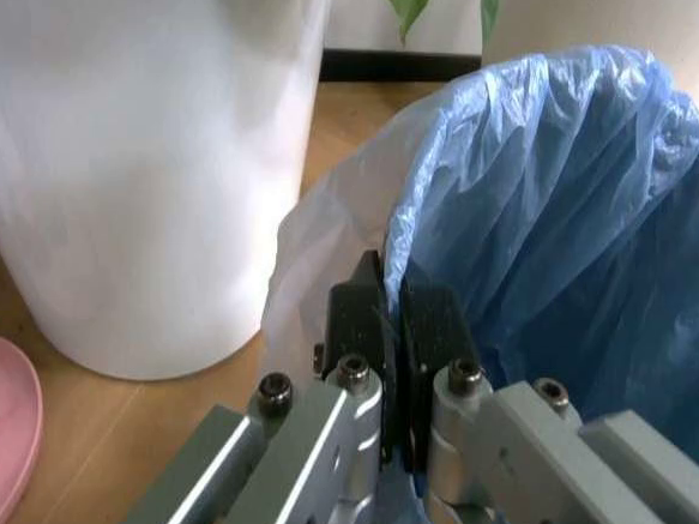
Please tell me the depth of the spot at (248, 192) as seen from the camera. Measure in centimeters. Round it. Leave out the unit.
37
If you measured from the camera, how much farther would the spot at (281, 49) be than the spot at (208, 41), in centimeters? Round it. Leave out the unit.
4
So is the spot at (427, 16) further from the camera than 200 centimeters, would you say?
No
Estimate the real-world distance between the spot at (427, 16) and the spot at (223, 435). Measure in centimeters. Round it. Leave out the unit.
103
